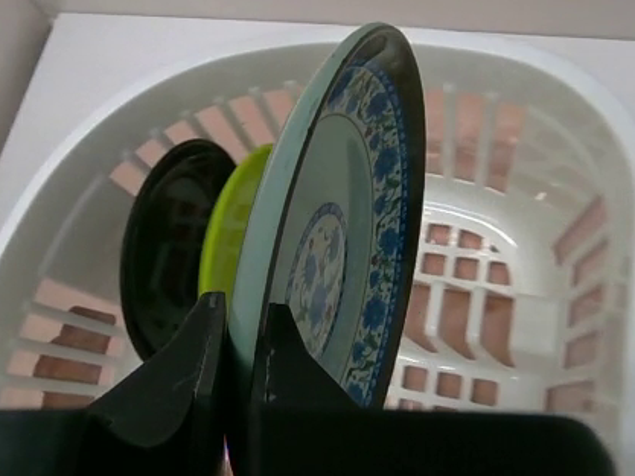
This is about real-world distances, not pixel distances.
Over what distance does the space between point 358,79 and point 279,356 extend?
8.9cm

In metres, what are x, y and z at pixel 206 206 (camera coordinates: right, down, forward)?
(-0.071, -0.020, 0.375)

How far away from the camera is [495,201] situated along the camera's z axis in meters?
0.404

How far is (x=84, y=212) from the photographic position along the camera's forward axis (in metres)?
0.354

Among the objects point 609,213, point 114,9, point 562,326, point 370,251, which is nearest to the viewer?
point 370,251

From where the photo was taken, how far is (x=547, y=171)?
0.331m

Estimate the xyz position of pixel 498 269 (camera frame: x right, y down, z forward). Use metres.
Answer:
(0.121, 0.022, 0.410)

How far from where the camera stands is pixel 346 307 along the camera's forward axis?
8.08 inches

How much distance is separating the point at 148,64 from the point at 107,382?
0.297 meters

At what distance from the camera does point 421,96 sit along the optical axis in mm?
202

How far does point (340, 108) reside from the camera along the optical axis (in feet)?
0.535

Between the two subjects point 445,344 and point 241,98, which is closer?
point 241,98

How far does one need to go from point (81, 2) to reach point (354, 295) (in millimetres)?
507

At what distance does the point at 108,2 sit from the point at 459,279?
1.374ft

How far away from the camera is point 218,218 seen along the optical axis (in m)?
0.296

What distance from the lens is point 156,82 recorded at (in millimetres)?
329

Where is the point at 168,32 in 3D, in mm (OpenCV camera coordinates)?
(-141, -193, 554)

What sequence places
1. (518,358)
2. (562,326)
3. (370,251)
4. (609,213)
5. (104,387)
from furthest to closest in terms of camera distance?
(104,387)
(518,358)
(562,326)
(609,213)
(370,251)

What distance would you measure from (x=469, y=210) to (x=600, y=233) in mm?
136

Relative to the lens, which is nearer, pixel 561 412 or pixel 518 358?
pixel 561 412

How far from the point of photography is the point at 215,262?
0.291 m

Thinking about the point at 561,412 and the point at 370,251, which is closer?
the point at 370,251

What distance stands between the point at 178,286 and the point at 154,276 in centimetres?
2.9
